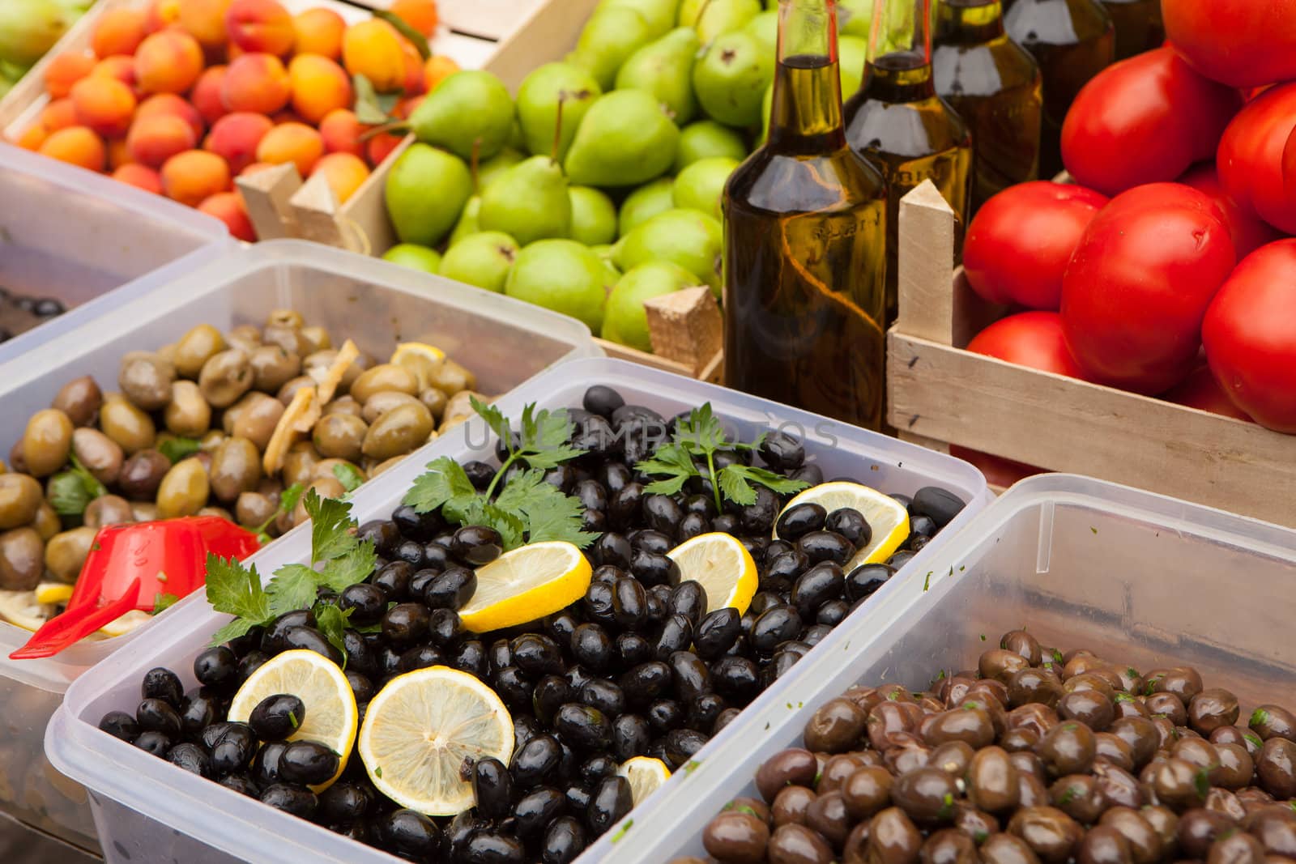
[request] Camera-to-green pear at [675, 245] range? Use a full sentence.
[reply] The distance between the lens and the green pear at [675, 245] is 95.4 cm.
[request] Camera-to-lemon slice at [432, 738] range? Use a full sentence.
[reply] The distance between the lens and the lemon slice at [432, 738] is 65.7 cm.
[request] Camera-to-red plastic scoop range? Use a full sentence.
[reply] The distance between the lens and the red plastic scoop is 78.6 cm.
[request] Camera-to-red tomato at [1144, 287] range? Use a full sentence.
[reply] The distance between the lens and the red tomato at [1144, 287] is 73.2 cm.
